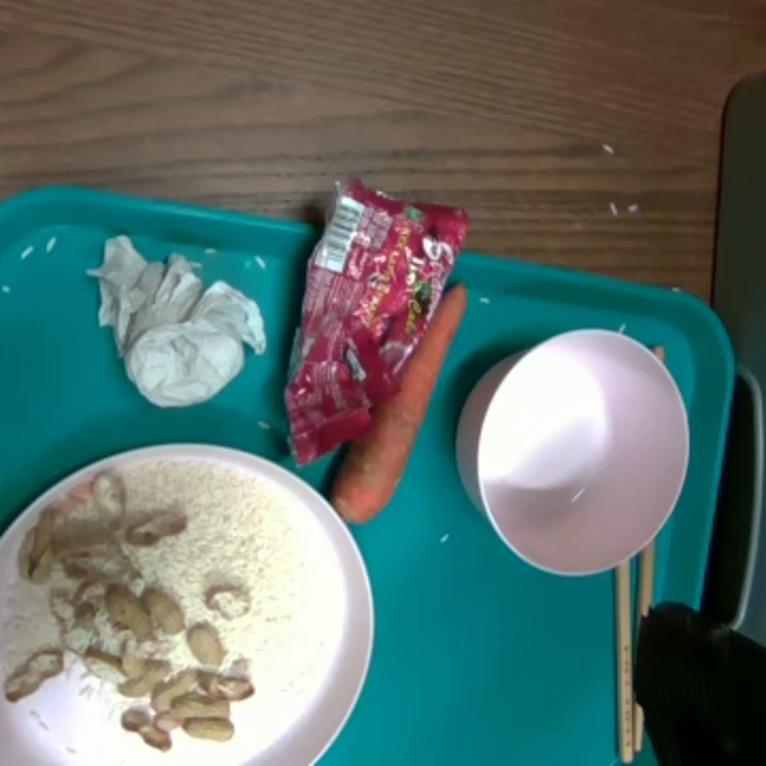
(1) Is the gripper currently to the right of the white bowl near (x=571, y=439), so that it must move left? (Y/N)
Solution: N
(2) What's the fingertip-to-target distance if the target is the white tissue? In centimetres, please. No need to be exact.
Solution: 22
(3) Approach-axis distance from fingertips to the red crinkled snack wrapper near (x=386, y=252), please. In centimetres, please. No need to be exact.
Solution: 24
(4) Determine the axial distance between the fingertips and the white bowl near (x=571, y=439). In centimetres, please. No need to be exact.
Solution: 26
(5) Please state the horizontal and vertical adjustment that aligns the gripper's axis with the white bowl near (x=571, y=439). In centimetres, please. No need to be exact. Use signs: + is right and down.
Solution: [14, 12]
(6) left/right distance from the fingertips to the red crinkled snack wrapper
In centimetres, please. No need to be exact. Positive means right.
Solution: 4
